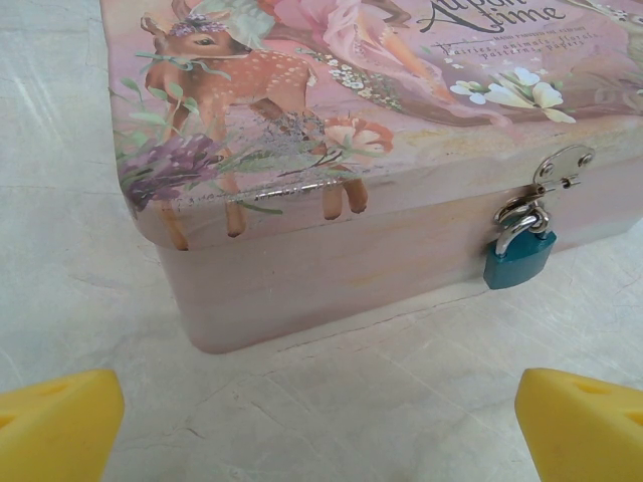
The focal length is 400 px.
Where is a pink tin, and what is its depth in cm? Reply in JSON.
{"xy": [323, 155], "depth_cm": 9.6}
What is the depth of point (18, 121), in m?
0.22
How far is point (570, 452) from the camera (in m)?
0.08
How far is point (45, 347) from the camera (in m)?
0.15
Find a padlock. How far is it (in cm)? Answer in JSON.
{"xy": [516, 256], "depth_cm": 14.5}
